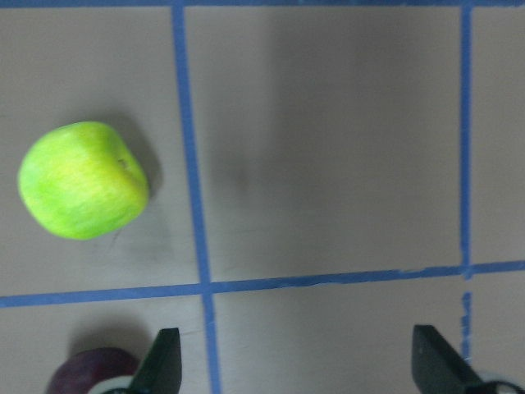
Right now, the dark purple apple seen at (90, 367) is 8.1 in from the gripper tips.
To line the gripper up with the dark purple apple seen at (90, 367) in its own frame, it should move 5.7 in to the left and 3.3 in down.
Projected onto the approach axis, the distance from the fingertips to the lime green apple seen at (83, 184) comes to 3.3 in.
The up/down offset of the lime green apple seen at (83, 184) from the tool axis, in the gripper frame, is 2.3 in up.
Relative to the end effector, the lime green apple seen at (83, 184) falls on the left.
